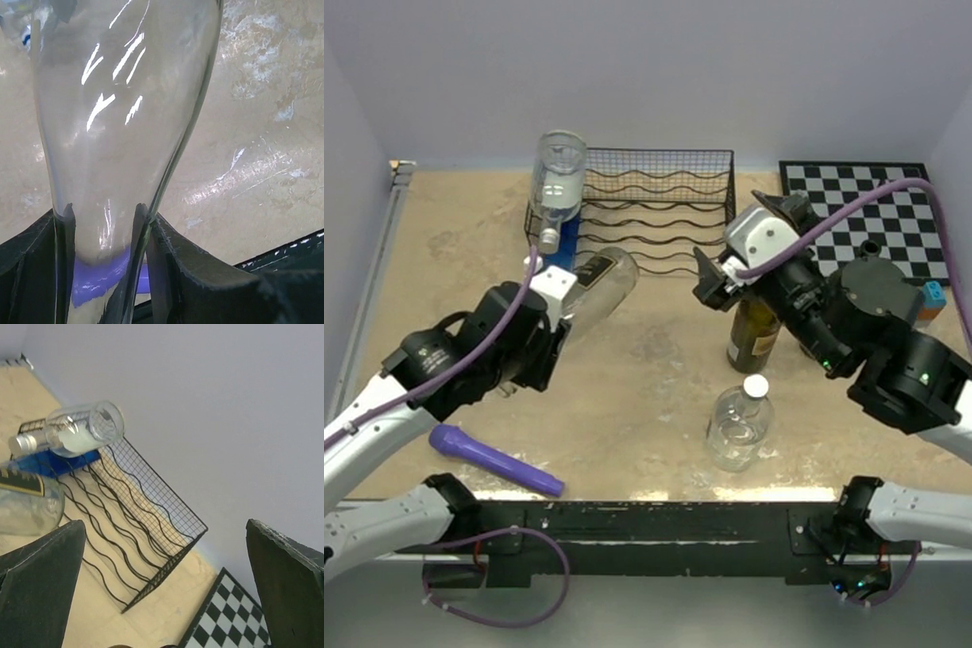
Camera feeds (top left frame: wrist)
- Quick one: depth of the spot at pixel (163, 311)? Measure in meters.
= 0.091
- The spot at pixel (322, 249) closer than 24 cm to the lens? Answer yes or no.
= no
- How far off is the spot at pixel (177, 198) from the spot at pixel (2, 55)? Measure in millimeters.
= 269
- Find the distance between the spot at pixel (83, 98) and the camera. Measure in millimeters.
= 190
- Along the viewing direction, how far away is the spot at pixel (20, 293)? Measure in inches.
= 2.9
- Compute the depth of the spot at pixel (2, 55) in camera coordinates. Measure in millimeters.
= 320
